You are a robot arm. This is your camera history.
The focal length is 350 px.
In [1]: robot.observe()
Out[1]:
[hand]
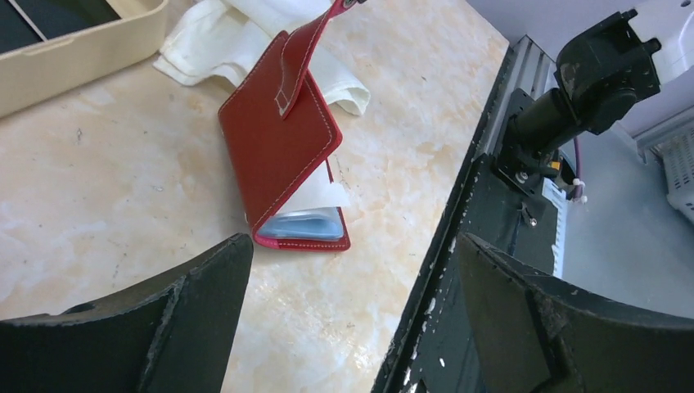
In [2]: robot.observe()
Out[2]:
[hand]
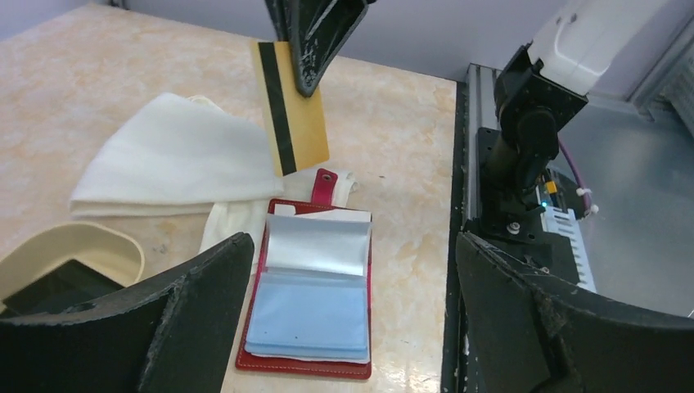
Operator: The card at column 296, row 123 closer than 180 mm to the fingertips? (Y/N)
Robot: Y
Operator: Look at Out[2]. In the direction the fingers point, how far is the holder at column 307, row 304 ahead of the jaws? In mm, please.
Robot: Roughly 41 mm.
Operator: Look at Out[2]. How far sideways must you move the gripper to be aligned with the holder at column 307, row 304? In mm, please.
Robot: 38 mm left or so.
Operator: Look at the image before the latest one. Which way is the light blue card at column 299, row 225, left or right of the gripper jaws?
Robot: Left, no doubt.
